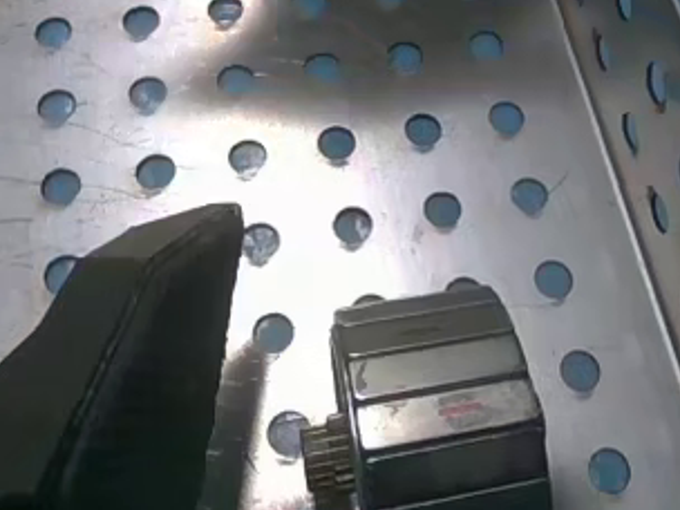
(1) camera distance: the surface at (74, 441) less than the roller @ (441, 448)? True or false?
Solution: true
(2) Looking at this photo, is the surface at (397, 39) farther from the camera than the surface at (81, 394)? True or false?
Solution: true
(3) Give me the range from the camera to the surface at (660, 294). Use millimetres. A rough figure will do.
Solution: 137
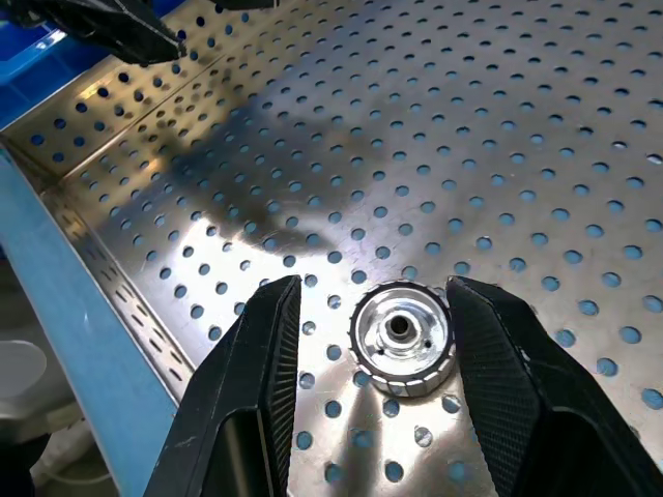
(4) camera distance: the surface at (391, 124) less than the roller @ (401, 335)? True or false?
Solution: false
(5) Looking at this photo, is the surface at (102, 262) farther from the camera than the surface at (642, 199)? True or false?
Solution: true
(6) Give me the range from the camera to the surface at (126, 429). Use millimetres. A rough figure will do.
Solution: 147
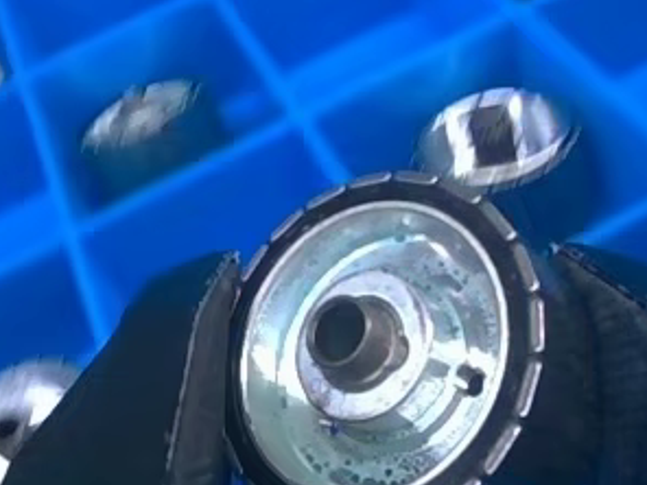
(7) camera distance: the metal roller @ (390, 361) less than the surface at (405, 36)? True or false?
Solution: true
(8) Looking at this photo, is the surface at (278, 387) farther from the camera than the surface at (234, 25)? True or false?
Solution: false
(9) Give me the range from the camera to the surface at (532, 149). Use millimetres. A rough figure will do.
Solution: 166
